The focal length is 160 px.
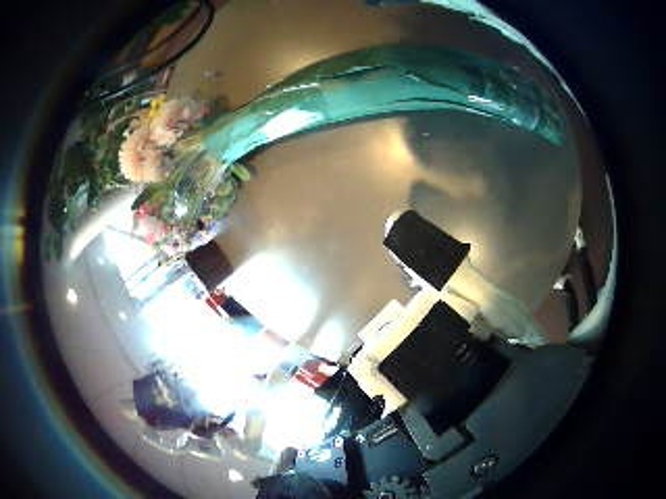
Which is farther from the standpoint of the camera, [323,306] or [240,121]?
[323,306]

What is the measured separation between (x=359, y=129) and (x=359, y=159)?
0.069ft

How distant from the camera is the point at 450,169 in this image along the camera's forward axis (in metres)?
0.077

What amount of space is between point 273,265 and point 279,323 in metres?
0.260

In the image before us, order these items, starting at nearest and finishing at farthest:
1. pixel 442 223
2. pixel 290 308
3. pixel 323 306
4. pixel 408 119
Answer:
pixel 408 119
pixel 442 223
pixel 323 306
pixel 290 308

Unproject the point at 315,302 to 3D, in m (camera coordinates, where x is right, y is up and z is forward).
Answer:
(-0.021, -0.090, 0.239)

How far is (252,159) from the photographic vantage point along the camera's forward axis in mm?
150

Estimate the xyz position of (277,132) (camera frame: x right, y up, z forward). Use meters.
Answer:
(-0.033, 0.075, 0.086)

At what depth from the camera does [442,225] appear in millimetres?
98

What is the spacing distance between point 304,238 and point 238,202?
0.122 meters

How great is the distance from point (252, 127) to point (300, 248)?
5.28 inches

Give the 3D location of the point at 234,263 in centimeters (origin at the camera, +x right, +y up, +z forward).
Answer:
(-22.5, -4.1, 33.8)

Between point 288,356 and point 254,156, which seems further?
point 288,356

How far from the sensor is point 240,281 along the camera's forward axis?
38.9cm

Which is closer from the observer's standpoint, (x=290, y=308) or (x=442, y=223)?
(x=442, y=223)

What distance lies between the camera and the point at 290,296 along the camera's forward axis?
0.273m

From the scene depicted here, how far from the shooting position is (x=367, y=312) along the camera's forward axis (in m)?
0.191

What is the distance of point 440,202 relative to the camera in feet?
0.301

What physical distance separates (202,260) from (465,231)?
0.449 meters

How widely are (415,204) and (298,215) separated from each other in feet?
0.362

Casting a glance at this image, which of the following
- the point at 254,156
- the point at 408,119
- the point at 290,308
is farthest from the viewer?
the point at 290,308

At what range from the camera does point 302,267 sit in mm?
206

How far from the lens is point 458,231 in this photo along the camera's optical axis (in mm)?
93
